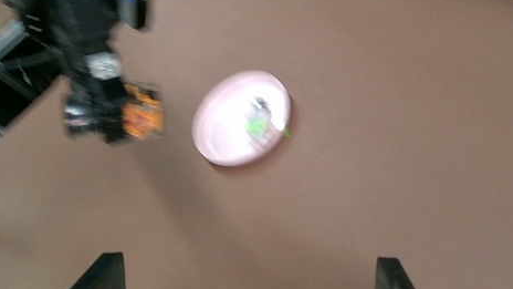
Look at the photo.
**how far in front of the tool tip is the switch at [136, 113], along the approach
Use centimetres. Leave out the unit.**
21.0

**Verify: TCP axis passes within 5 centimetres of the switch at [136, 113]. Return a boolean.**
false

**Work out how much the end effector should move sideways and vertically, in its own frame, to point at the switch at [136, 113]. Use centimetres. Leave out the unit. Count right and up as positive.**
[-11.3, 3.3]

